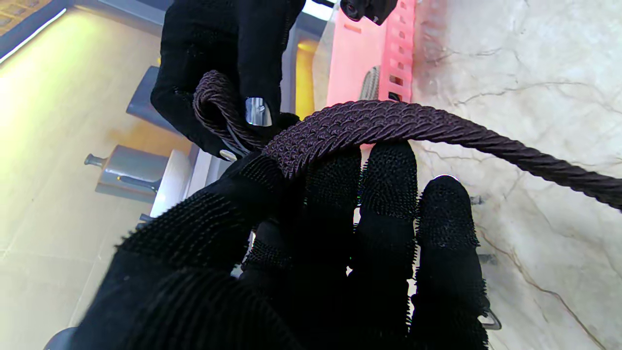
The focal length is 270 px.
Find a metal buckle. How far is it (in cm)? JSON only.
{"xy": [257, 111], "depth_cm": 13.2}
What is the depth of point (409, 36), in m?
0.380
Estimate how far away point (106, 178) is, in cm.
43.4
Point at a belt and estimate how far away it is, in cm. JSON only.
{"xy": [369, 124], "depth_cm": 9.1}
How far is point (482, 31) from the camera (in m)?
0.272
